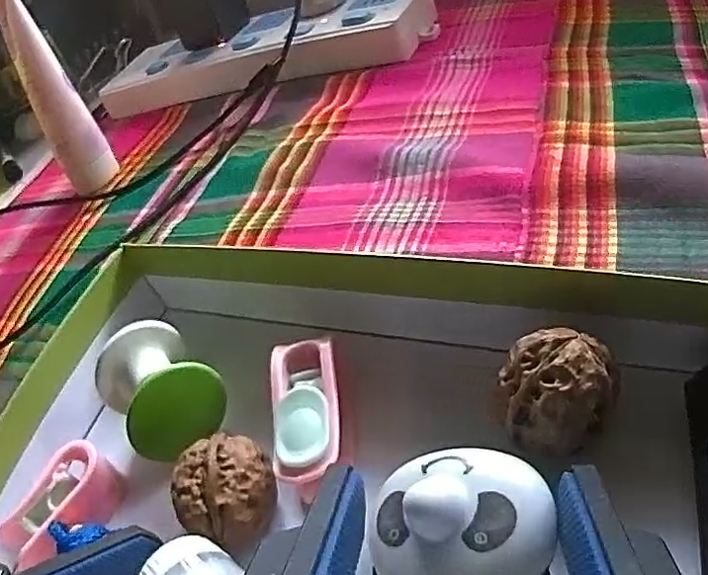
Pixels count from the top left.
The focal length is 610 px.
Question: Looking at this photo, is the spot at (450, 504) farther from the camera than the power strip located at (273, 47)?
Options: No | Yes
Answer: No

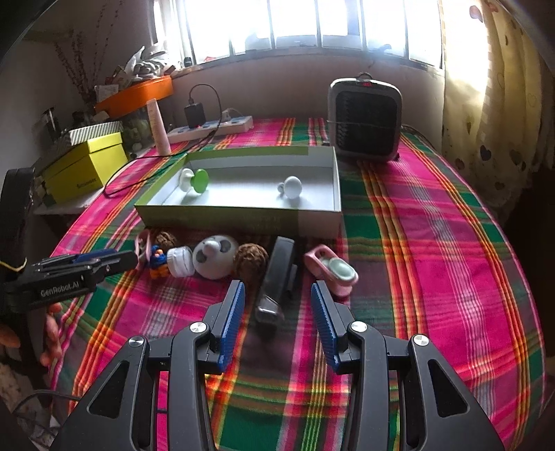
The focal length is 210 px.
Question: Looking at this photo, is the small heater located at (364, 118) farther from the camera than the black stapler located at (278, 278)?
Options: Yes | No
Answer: Yes

